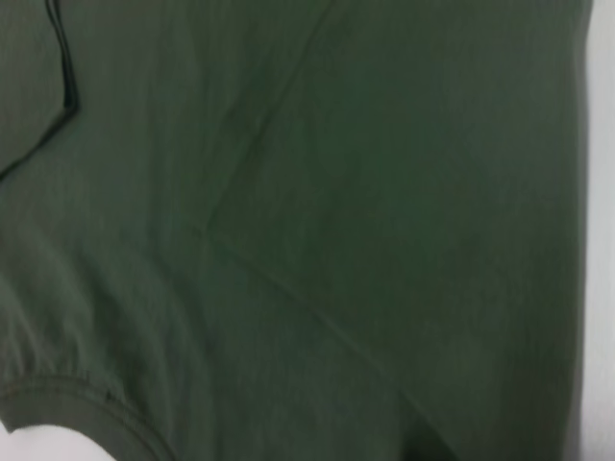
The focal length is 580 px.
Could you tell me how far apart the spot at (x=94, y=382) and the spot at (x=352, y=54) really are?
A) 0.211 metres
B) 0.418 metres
A
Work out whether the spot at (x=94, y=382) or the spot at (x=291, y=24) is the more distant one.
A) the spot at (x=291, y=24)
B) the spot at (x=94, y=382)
B
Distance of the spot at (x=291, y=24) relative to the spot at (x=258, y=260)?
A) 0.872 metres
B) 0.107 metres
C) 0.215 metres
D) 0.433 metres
B
